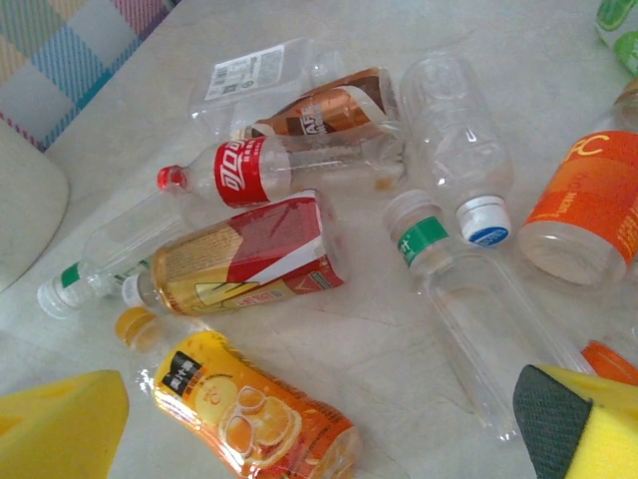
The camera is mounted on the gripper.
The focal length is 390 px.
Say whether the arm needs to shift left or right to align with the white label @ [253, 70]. left
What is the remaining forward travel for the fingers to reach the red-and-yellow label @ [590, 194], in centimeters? 13.9
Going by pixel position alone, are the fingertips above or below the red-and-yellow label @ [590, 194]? below
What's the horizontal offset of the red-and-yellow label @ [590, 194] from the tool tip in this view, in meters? 0.152 to the right
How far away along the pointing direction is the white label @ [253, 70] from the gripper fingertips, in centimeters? 37.8
